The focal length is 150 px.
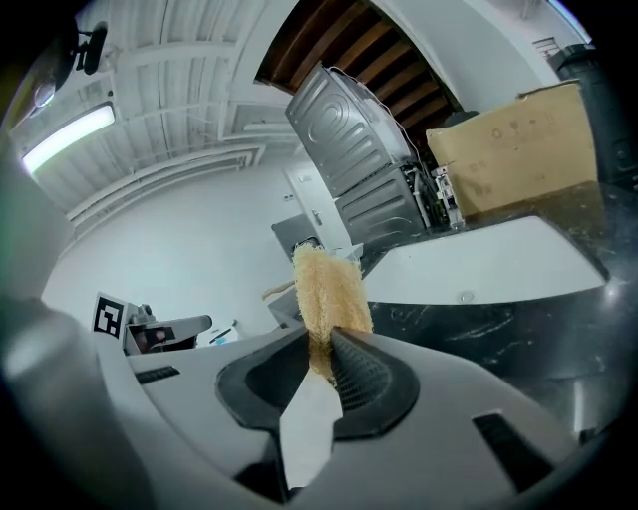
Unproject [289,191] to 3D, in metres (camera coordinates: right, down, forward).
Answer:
(-0.561, -1.131, 2.603)

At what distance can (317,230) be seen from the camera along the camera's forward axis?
279.7 cm

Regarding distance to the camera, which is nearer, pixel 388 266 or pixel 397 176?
pixel 388 266

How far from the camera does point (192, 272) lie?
1.590m

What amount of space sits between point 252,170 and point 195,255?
5.355 ft

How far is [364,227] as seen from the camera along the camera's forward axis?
0.968m

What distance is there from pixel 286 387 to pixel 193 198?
101.08 inches

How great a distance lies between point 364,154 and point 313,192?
2.304 meters

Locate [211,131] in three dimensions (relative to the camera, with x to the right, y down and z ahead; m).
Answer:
(-1.434, -1.613, 1.407)

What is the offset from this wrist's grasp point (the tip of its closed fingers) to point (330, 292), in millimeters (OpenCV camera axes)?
(14, -25, 1)

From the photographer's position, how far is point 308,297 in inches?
4.18

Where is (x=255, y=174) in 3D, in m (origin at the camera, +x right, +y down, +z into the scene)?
(-1.096, -1.341, 2.275)

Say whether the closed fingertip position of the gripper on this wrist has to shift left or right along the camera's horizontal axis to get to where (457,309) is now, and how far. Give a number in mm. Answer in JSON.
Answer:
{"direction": "right", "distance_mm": 167}

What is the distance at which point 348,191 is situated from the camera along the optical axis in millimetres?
927

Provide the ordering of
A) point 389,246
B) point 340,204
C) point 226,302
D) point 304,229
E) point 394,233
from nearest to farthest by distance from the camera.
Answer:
point 389,246 < point 394,233 < point 340,204 < point 226,302 < point 304,229

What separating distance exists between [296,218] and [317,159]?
1437 mm

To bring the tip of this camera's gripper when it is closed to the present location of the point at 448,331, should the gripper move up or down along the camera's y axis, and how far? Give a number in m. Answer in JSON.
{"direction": "down", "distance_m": 0.028}

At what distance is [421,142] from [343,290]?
2.612 metres

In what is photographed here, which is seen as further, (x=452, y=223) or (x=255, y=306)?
(x=255, y=306)

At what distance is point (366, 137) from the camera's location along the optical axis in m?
0.684

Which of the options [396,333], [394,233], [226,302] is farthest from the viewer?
[226,302]

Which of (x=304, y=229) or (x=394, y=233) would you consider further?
(x=304, y=229)

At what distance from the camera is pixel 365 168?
778 millimetres

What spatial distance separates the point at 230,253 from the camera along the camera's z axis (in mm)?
1900

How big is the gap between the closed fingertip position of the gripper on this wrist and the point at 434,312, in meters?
0.156

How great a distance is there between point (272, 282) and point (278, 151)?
2440 mm

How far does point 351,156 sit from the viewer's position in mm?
795
